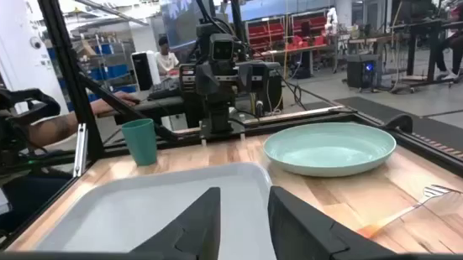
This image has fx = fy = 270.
If I wanted my jaws lined up with the fork, how far would I slide sideways? 0.317 m right.
